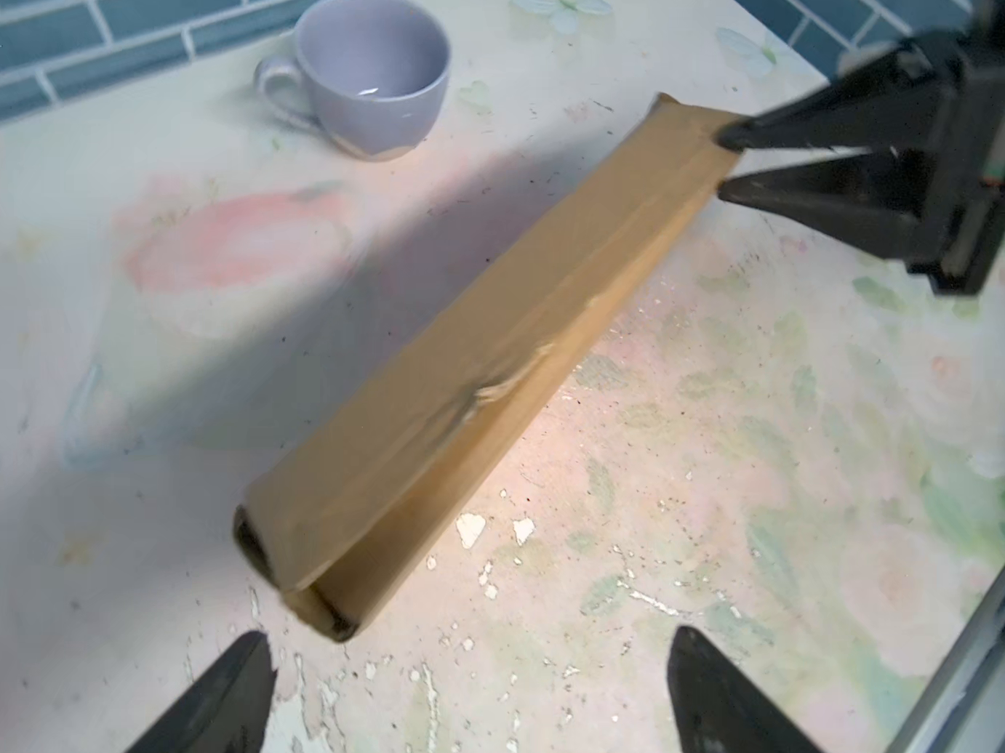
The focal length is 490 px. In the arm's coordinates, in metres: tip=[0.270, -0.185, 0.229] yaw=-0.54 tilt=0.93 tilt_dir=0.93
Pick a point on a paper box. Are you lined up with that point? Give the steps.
Paper box: at (486, 375)
Spot straight below the gripper: (419, 622)
Offset right in the image ≈ 0.012 m
Offset up in the image ≈ 0.070 m
Image right, in the arm's axes = (cos(yaw), sin(yaw)) = (cos(-0.54), sin(-0.54)) = (0.858, -0.514)
Image up, in the arm's axes = (-sin(yaw), cos(yaw)) = (0.514, 0.858)
Move = offset right · image right + offset up · image up = 0.012 · (0.858, -0.514) + 0.070 · (0.514, 0.858) = (0.046, 0.054) m
Target = tip + move = (0.270, -0.185) + (0.046, 0.054) = (0.316, -0.131) m
Length of the move = √(0.046² + 0.054²) = 0.071 m
Lined up (within 0.02 m)? 0.071 ≥ 0.02, so no
